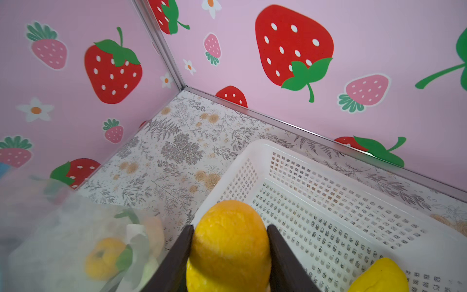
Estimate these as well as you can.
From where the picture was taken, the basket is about 33.3 cm away.
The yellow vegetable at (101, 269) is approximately 5.0 cm in width.
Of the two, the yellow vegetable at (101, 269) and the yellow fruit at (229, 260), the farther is the yellow vegetable.
